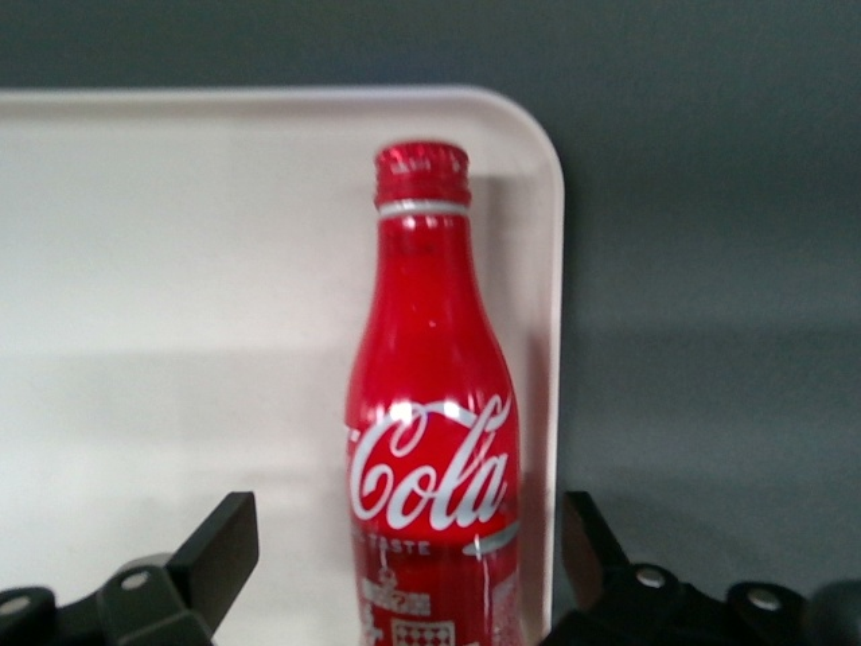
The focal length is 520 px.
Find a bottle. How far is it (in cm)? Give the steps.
Position in the image: (432, 407)
Opposite edges: (347, 395), (512, 392)
Size in pixels = √((512 − 347)² + (395 − 392)²) = 165 px
Real size ≈ 4.9 cm
Distance from the camera = focal length × real size / size in pixels = 520 × 4.9 / 165 = 15.4 cm
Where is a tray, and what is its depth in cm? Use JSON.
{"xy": [186, 232], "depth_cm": 19.1}
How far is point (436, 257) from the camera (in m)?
0.148
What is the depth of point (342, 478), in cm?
19.0
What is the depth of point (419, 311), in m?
0.146
